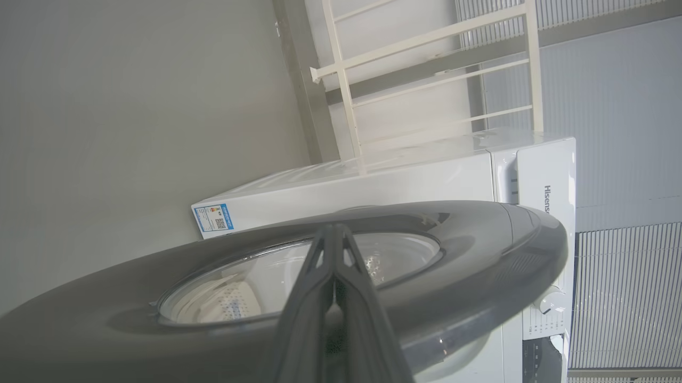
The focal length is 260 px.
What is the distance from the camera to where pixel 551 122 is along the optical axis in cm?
96.3

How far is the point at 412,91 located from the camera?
3.511ft

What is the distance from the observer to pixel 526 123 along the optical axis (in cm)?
98.1

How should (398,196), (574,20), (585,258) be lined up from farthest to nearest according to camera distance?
1. (585,258)
2. (574,20)
3. (398,196)

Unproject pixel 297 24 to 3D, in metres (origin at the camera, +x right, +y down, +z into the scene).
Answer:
(-0.169, -0.633, 0.998)

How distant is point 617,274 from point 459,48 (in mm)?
1181

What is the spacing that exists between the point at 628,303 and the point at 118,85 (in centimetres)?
198.0

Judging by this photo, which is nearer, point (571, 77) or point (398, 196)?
point (398, 196)

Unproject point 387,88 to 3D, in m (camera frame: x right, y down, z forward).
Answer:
(0.197, -0.412, 1.092)

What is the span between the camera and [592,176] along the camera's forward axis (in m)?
0.979

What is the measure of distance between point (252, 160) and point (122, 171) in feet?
1.193

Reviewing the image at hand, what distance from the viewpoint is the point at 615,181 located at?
3.149ft

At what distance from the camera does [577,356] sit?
48.37 inches

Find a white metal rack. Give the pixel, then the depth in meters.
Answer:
[427, 69], 1.025 meters

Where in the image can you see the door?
(479,256)

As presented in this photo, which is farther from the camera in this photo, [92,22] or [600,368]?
[600,368]

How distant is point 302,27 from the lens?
1026 millimetres

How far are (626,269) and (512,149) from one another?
1.252 metres

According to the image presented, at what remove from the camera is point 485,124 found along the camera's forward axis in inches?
40.69
